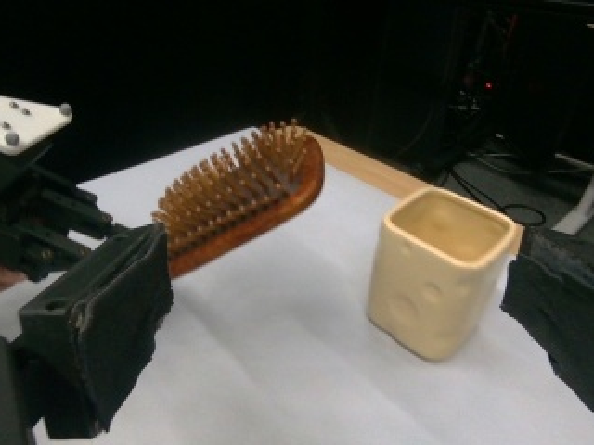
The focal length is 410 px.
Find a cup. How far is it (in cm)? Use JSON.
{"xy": [439, 273], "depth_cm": 27.8}
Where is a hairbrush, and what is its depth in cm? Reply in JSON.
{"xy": [240, 199], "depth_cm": 24.2}
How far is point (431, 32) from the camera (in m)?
1.39
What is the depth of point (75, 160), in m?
1.13
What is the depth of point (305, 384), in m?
0.31
